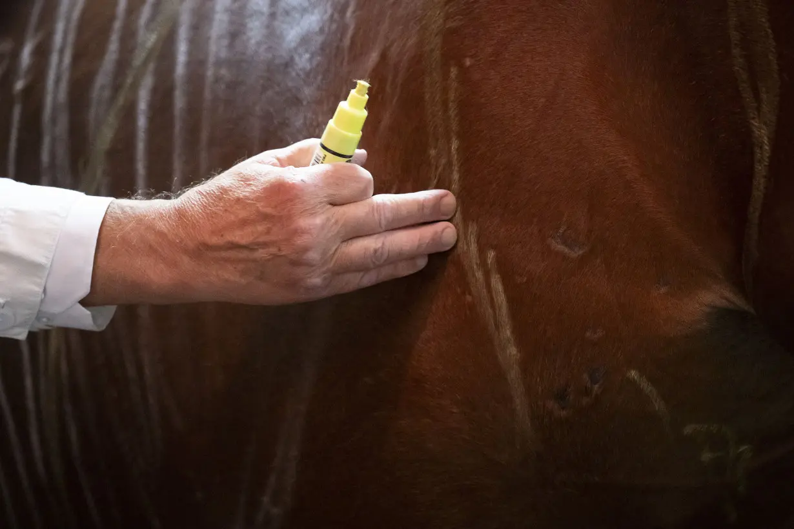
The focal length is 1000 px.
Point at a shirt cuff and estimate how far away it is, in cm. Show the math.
Location: (75, 271)
Edge pixels: (66, 327), (88, 195)
Span in pixels = √((88 − 66)² + (327 − 195)²) = 134 px
Actual span ≈ 9.2 cm
Distance from the camera = focal length × actual span ÷ span in pixels = 1000 × 9.2 ÷ 134 = 68.7 cm
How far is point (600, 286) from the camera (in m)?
0.683
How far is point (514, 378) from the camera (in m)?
0.699
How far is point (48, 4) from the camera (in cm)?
86.7
